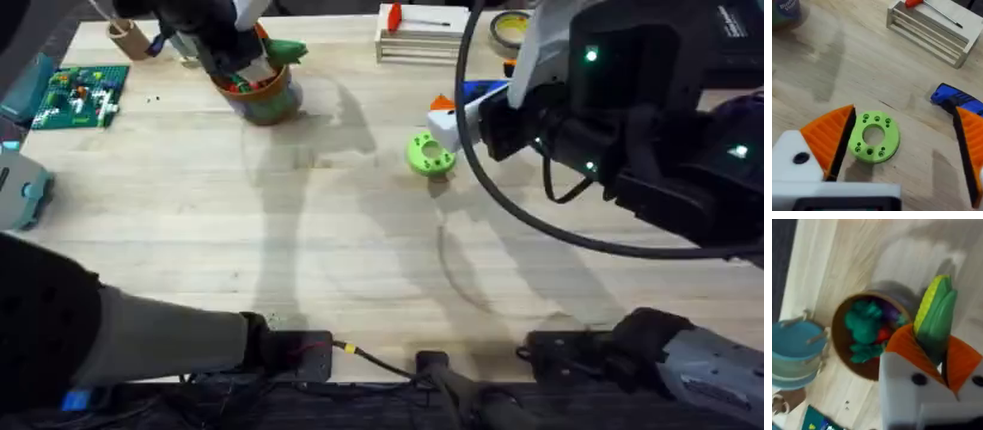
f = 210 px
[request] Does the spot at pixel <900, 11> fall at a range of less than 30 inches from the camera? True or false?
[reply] True
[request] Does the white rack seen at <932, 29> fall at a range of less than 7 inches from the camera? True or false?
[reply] False
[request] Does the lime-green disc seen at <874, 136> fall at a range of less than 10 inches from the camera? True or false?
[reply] False
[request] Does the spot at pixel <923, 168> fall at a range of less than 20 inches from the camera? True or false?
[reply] True
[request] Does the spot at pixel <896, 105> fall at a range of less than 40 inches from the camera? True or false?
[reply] True
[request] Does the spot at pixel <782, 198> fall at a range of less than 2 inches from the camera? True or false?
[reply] False
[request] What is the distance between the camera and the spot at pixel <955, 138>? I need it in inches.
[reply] 14.9 inches
